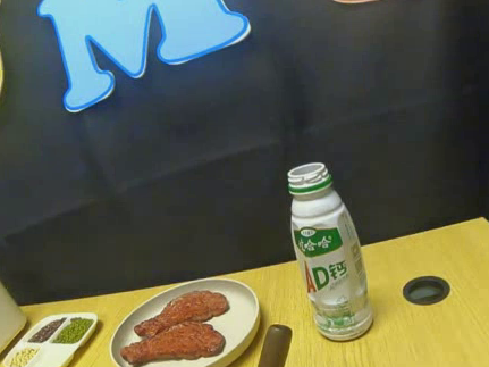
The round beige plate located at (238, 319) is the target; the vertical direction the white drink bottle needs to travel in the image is down.
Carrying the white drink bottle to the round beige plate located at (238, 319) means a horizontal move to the left in the frame.
